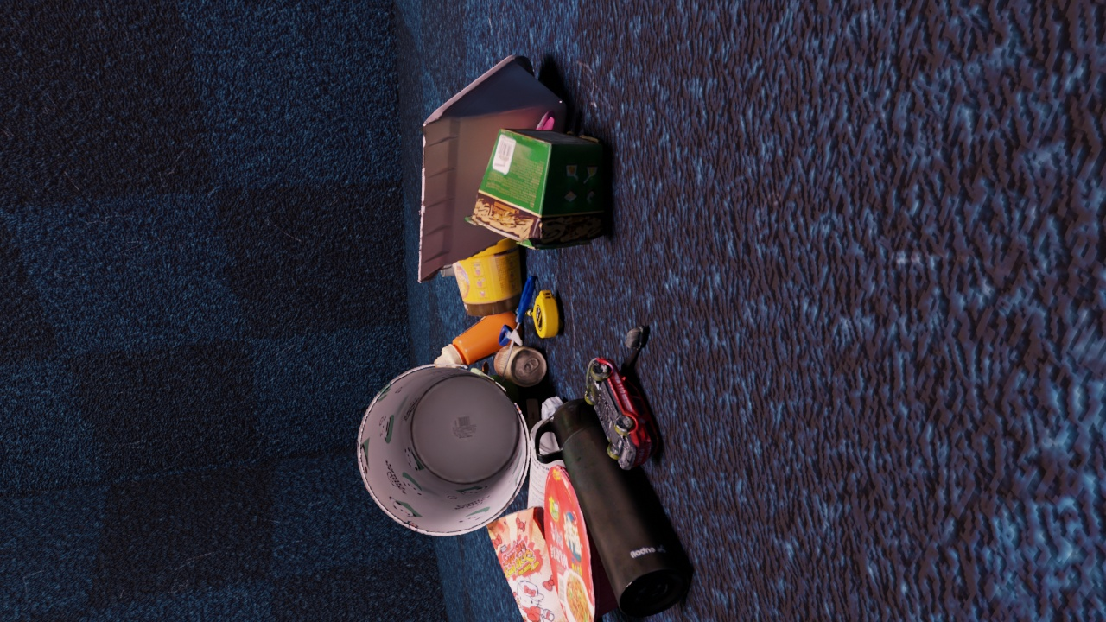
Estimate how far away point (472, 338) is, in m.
1.23
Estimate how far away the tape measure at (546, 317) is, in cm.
105.6
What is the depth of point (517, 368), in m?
1.16
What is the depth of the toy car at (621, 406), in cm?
79.0
